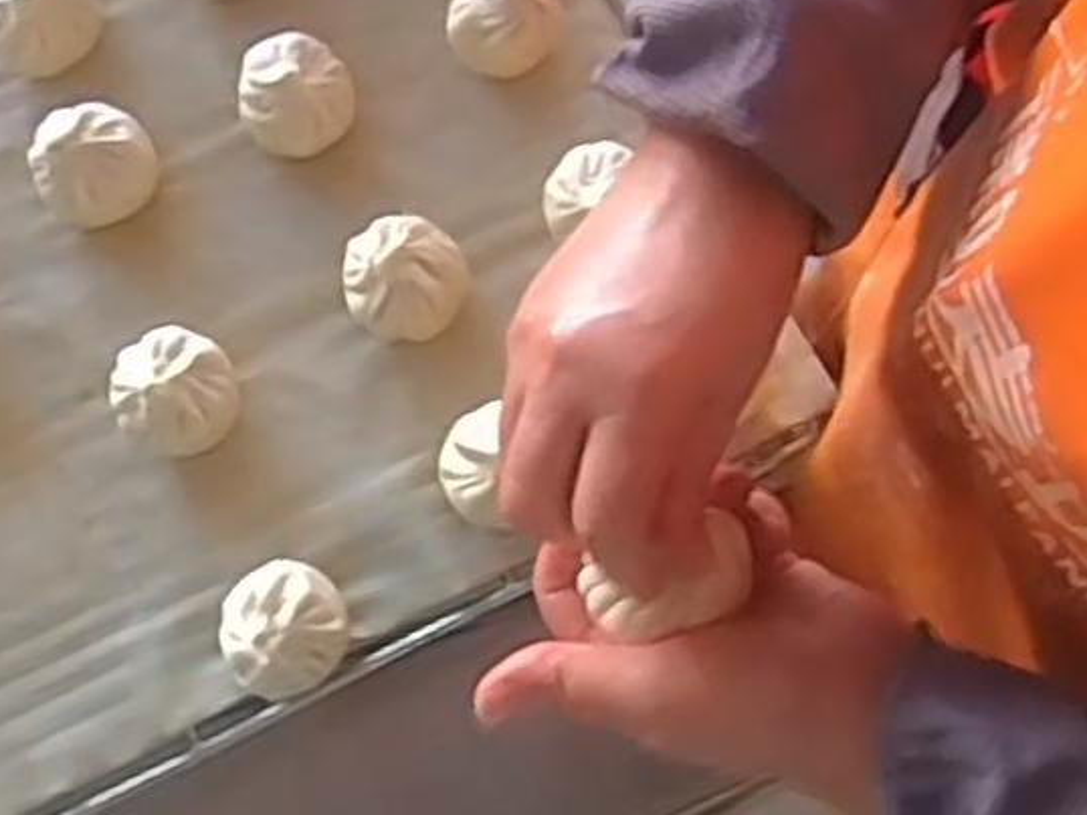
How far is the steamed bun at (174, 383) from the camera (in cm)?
61.5
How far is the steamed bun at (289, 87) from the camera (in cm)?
64.7
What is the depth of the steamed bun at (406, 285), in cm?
62.4
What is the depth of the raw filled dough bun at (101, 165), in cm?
64.1
